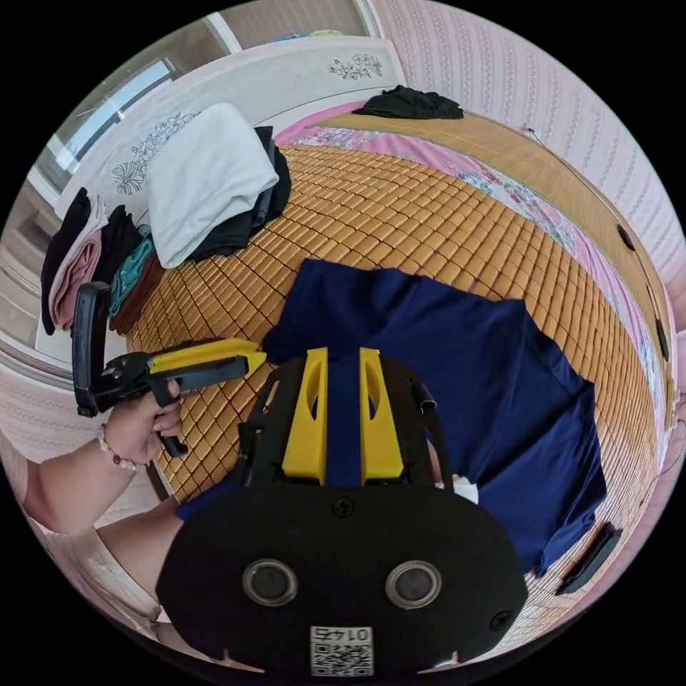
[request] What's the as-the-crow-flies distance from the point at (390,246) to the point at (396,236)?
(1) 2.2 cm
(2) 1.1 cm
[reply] (1) 2.2 cm
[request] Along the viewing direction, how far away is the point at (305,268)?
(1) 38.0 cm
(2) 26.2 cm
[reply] (2) 26.2 cm
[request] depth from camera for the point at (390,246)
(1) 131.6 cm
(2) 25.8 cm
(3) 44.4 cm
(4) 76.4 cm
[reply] (2) 25.8 cm
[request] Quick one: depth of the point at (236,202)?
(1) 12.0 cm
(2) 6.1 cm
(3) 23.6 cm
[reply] (3) 23.6 cm
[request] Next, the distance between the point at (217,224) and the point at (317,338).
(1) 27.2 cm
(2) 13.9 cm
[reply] (1) 27.2 cm
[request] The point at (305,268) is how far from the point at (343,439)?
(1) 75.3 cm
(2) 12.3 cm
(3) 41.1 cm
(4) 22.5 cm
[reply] (4) 22.5 cm
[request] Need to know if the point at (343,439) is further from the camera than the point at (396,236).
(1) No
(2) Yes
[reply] (1) No
